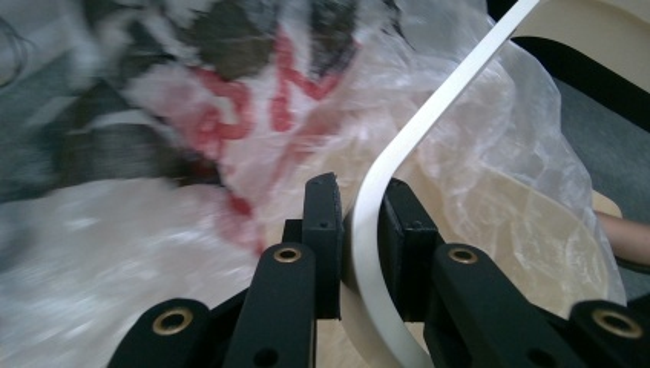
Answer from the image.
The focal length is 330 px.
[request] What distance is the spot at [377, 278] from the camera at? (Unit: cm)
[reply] Maybe 7.8 centimetres.
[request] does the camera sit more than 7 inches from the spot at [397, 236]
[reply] No.
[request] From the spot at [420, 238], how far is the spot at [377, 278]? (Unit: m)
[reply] That's roughly 0.014 metres.
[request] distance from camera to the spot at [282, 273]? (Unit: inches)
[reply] Maybe 2.5 inches.
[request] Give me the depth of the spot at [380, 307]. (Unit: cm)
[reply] Somewhere near 7.5 centimetres.
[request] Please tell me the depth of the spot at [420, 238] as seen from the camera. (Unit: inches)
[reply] Close to 3.0 inches.
